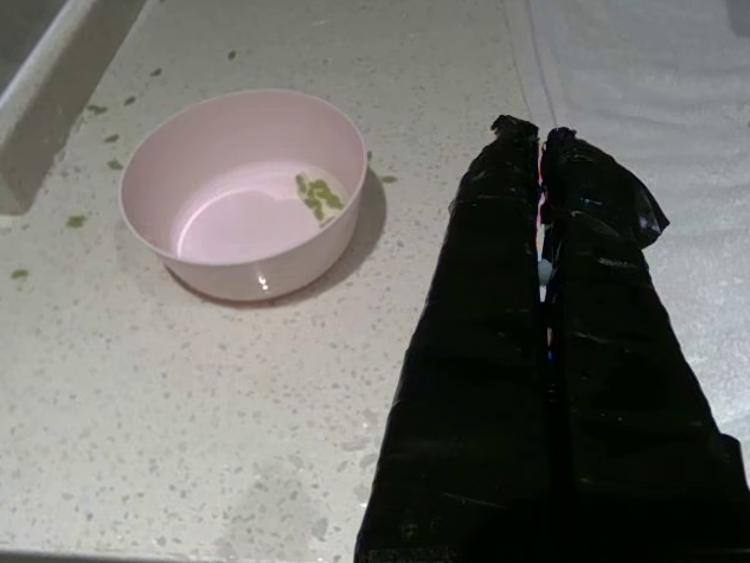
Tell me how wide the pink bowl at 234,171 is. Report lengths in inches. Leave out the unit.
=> 4.6
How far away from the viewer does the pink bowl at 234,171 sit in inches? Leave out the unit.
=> 16.5
